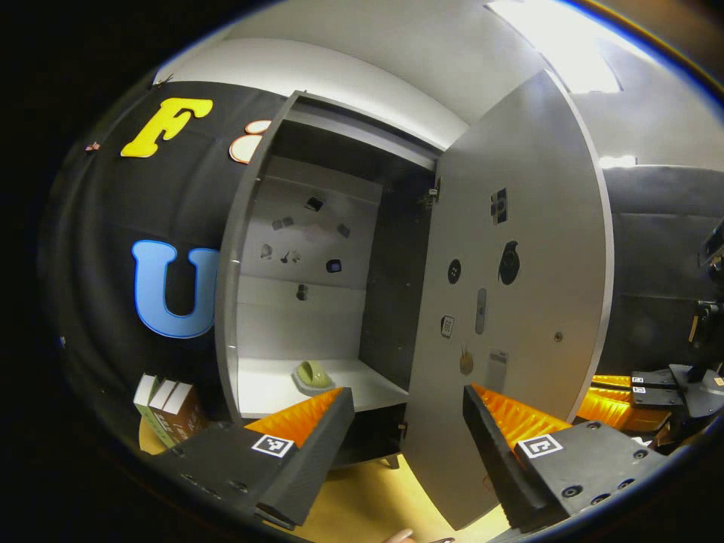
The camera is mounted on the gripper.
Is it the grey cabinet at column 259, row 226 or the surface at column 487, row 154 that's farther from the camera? the grey cabinet at column 259, row 226
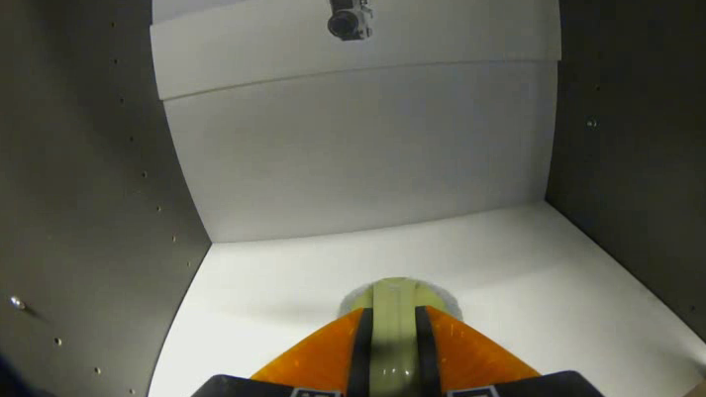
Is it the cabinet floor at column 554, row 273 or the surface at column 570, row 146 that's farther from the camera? the surface at column 570, row 146
